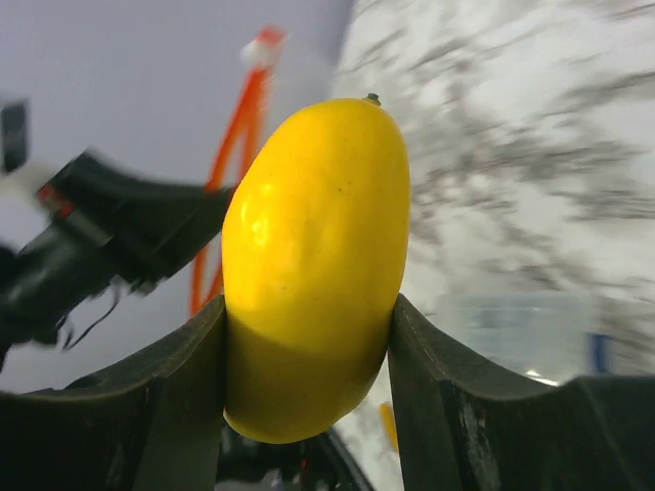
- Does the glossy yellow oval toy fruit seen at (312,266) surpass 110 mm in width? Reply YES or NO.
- NO
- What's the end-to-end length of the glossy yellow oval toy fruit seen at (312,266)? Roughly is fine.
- About 10 cm
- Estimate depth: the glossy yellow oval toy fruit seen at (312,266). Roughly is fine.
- About 10 cm
